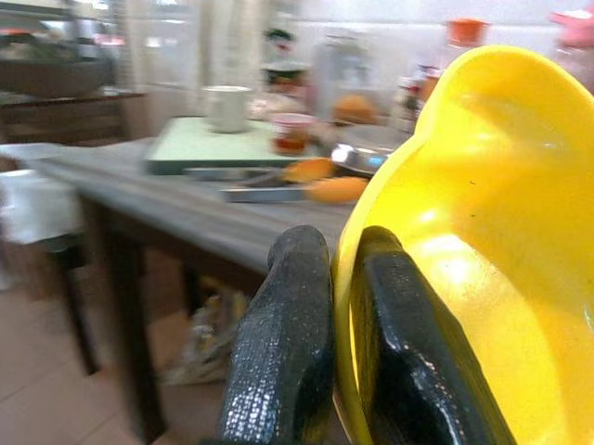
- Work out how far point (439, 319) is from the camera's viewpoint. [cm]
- about 6.2 cm
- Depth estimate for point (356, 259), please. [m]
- about 0.081 m
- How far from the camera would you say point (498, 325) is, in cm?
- about 13.8 cm
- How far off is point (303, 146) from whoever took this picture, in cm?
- about 60.1 cm
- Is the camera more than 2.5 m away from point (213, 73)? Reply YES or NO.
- NO
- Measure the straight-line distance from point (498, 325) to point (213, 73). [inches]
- about 45.3 in
